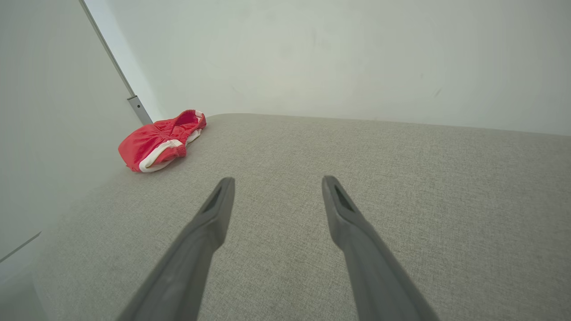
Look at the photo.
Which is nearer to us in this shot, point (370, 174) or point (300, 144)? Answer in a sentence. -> Of point (370, 174) and point (300, 144), the shallower in depth is point (370, 174).
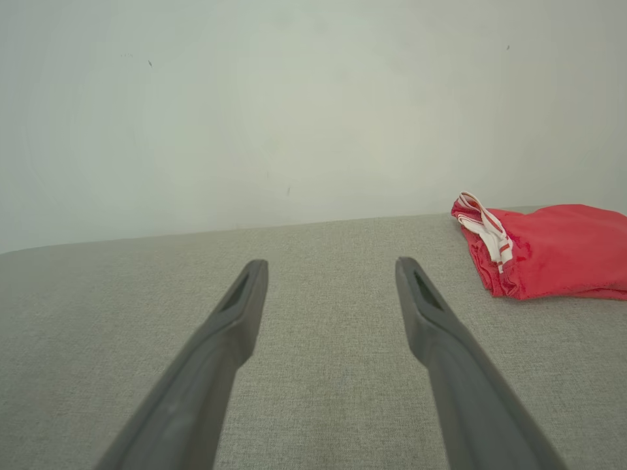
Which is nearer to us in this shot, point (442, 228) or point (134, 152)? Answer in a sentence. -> Of point (442, 228) and point (134, 152), the shallower in depth is point (442, 228).
